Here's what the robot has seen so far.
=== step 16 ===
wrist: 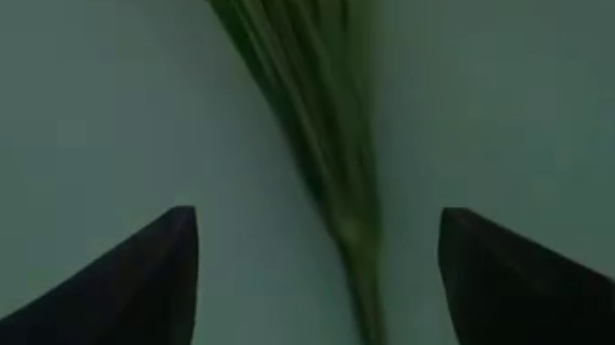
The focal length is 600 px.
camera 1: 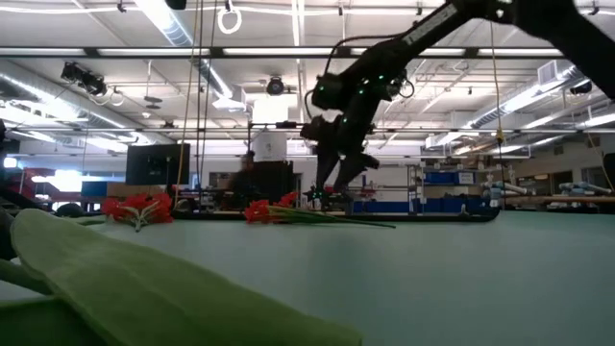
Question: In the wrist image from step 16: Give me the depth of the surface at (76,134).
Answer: 189 millimeters

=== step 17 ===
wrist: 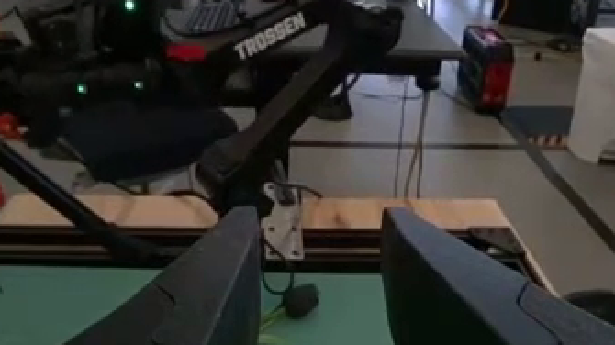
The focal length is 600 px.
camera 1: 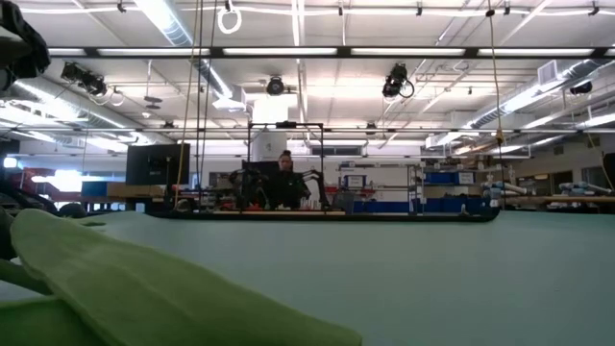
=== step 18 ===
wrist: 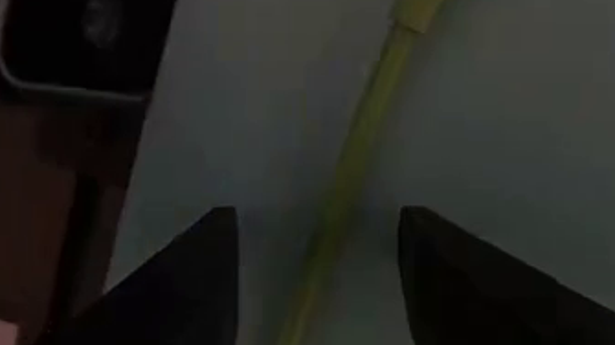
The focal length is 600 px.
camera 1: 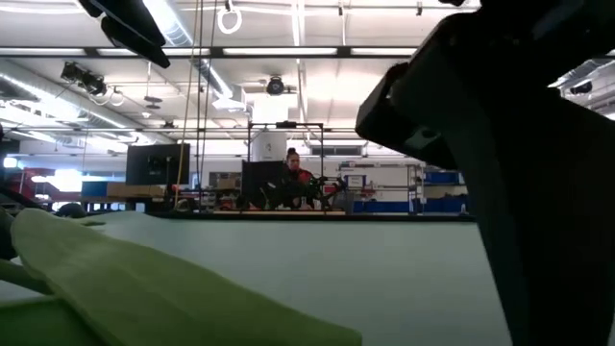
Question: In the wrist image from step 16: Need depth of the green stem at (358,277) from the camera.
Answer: 172 millimeters

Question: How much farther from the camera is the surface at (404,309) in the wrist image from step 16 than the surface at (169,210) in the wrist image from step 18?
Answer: 62 millimeters

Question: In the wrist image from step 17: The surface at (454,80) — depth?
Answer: 3734 millimeters

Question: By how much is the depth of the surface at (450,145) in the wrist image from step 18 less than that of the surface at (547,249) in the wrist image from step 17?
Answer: 2255 millimeters

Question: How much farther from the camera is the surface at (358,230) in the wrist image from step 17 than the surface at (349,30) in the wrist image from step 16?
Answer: 684 millimeters

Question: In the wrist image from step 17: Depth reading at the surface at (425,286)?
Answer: 87 millimeters

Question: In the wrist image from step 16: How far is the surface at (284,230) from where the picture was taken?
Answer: 180 millimeters

